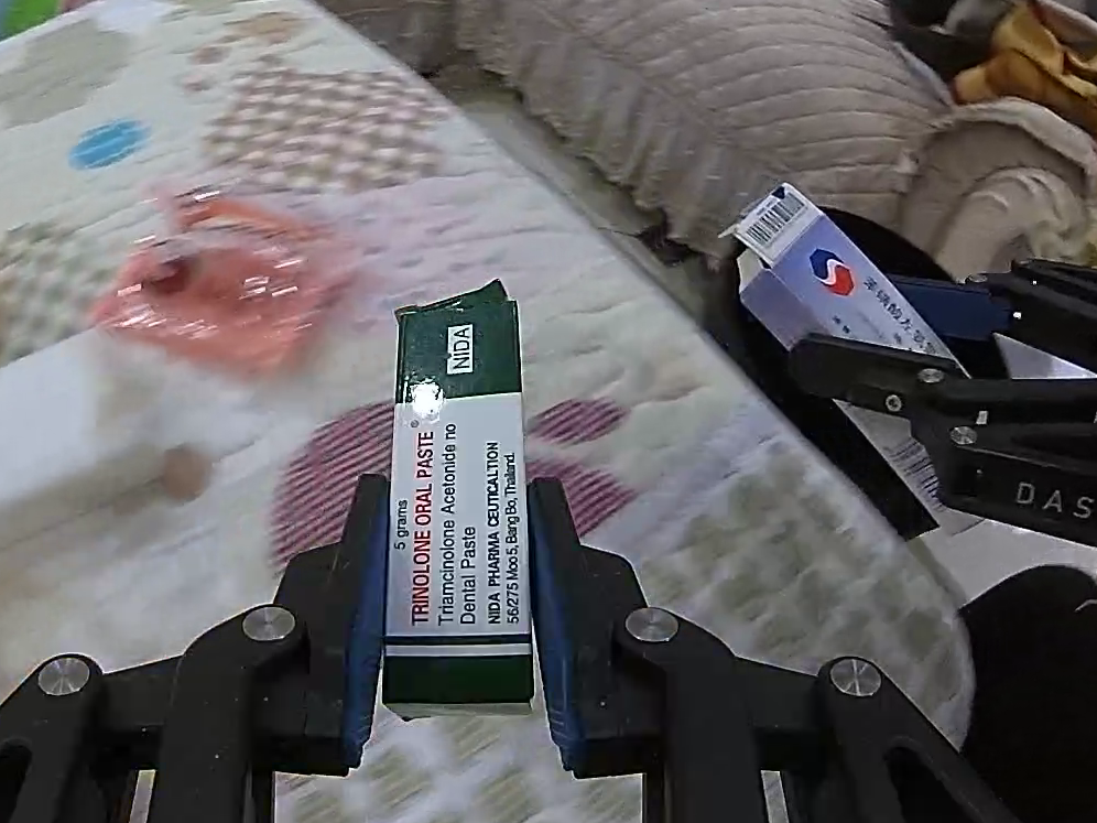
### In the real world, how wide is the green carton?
0.9 inches.

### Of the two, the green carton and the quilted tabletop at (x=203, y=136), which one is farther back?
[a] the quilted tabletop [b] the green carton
a

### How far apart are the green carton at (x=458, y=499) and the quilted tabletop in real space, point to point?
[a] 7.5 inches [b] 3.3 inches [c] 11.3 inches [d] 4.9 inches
c

